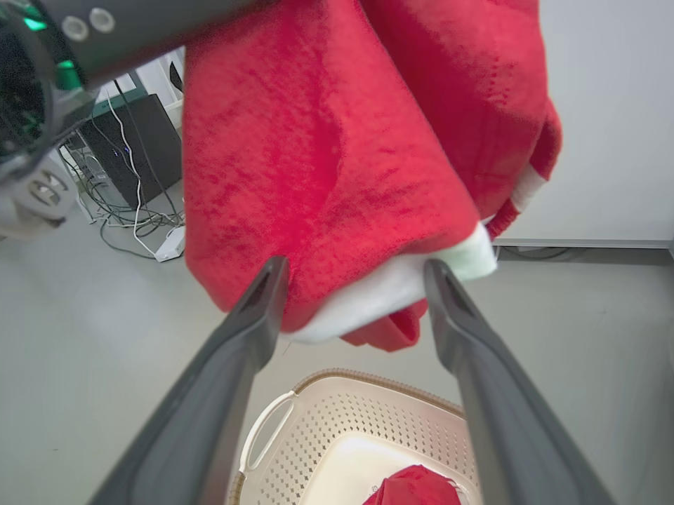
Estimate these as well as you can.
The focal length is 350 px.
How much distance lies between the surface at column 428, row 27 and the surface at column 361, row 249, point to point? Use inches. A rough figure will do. 3 inches
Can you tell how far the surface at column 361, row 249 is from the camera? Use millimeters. 98 millimeters
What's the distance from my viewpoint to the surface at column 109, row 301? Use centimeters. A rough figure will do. 114 centimeters
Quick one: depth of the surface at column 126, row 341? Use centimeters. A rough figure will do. 95 centimeters
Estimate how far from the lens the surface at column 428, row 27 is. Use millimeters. 96 millimeters
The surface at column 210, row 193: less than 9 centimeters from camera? nope
